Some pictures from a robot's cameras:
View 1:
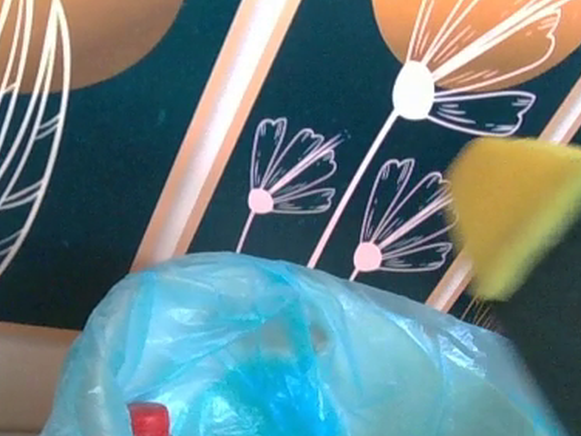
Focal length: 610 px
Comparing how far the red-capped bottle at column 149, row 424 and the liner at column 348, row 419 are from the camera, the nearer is the red-capped bottle.
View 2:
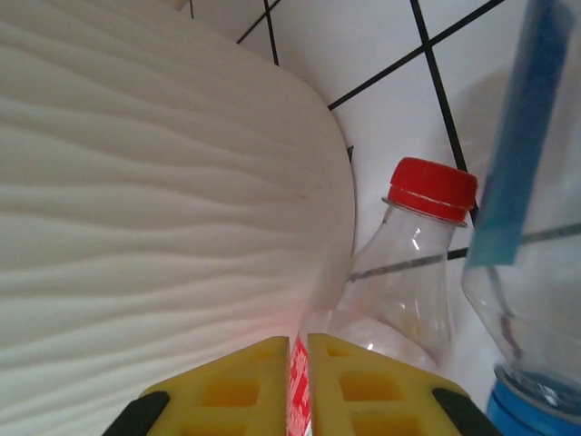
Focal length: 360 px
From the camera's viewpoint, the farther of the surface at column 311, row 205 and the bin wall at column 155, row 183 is the surface at column 311, row 205.
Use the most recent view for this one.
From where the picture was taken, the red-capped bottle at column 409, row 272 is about 6.6 inches away.
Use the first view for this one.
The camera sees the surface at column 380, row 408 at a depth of 15.6 inches.
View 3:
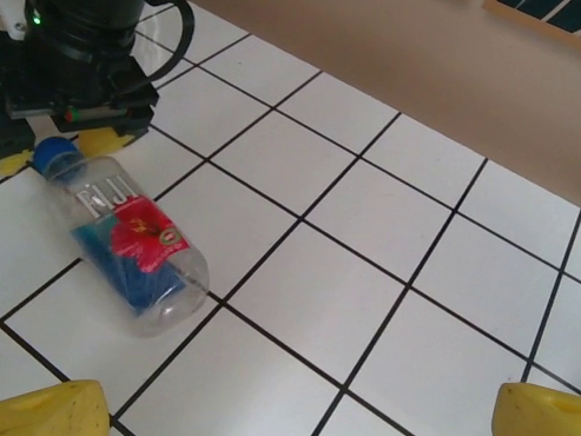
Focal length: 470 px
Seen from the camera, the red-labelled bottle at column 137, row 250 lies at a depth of 11.2 inches.
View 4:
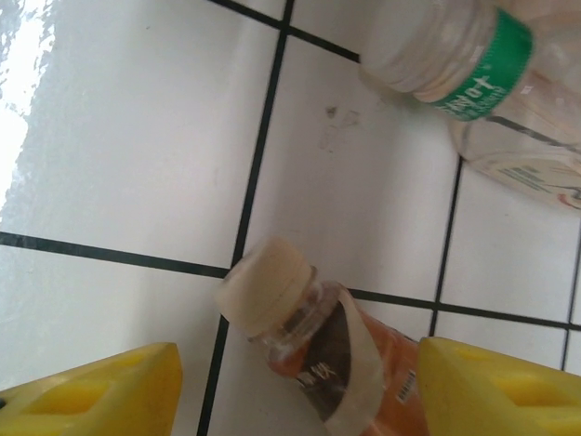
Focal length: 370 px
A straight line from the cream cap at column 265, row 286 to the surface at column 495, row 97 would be 4.2 inches long.
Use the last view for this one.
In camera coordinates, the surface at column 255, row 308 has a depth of 4.4 inches.
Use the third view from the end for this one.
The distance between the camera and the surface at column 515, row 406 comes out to 4.2 inches.
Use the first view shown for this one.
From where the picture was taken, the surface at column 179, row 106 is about 18.2 inches away.
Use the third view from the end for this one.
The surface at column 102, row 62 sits 4.2 inches from the camera.
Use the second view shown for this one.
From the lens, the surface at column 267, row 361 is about 2.9 inches away.
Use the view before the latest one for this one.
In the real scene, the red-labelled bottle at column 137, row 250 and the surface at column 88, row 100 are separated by 3.9 inches, point to point.
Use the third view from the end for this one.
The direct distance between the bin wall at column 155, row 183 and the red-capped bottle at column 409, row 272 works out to 4.7 inches.
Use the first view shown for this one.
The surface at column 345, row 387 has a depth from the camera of 15.8 inches.
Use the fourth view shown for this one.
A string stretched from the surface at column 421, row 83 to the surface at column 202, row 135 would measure 3.2 inches.
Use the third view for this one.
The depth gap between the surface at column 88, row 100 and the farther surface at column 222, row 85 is 7.2 inches.
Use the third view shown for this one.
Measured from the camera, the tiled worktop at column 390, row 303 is 13.5 inches away.
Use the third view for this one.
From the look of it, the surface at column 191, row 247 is 12.0 inches from the camera.
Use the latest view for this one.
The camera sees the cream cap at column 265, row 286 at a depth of 4.4 inches.
